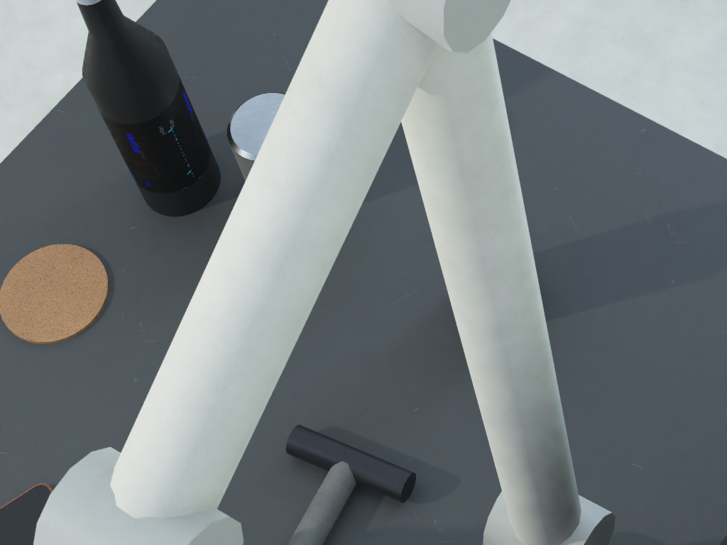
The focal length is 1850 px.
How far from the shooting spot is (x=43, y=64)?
308.5 cm

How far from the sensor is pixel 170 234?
170.6 centimetres

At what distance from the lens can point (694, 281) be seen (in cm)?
158.5

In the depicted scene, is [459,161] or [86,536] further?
[459,161]

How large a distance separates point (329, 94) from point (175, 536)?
0.692 feet

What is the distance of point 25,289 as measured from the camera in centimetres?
169.8

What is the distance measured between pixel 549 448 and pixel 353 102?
0.450 m

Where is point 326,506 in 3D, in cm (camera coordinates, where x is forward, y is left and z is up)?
(151.1, 3.0, -19.1)

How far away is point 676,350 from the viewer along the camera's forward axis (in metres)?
1.554

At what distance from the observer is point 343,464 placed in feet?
5.008

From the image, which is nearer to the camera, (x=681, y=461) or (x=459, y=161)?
(x=459, y=161)

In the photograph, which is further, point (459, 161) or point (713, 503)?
point (713, 503)

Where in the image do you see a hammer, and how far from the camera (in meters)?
(341,480), 1.520 meters

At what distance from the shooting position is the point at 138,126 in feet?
5.219

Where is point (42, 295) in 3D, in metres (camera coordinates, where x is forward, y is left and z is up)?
(1.691, 0.294, -0.021)

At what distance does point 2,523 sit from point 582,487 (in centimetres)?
49.2

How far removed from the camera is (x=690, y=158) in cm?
164.8

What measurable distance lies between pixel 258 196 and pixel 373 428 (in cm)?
77.6
